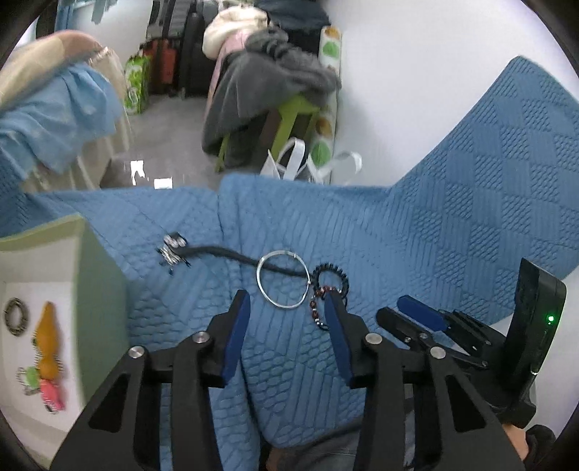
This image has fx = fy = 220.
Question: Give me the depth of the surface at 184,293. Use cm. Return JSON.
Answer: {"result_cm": 20}

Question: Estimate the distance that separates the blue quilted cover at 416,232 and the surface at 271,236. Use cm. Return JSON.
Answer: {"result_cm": 28}

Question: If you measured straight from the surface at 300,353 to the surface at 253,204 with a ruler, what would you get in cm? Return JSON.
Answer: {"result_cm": 19}

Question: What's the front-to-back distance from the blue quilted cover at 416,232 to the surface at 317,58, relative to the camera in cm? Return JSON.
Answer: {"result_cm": 34}

